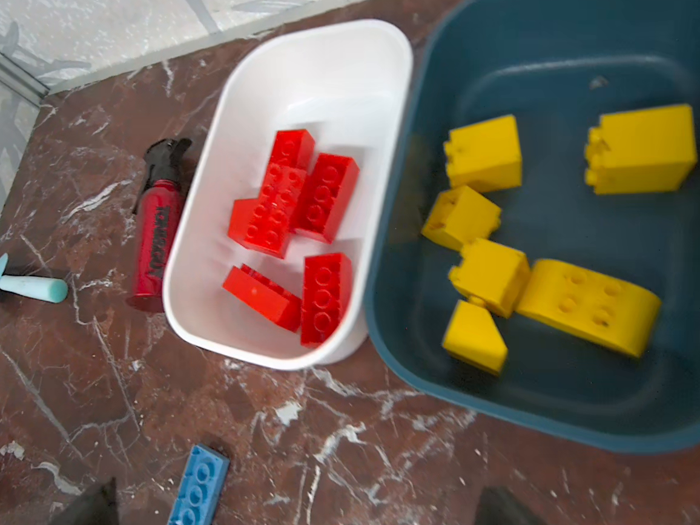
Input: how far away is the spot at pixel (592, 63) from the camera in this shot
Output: 30.4 centimetres
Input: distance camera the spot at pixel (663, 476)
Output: 23.1 centimetres
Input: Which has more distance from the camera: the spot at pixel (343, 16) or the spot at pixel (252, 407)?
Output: the spot at pixel (343, 16)
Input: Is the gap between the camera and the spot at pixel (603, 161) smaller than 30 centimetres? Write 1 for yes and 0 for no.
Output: 1
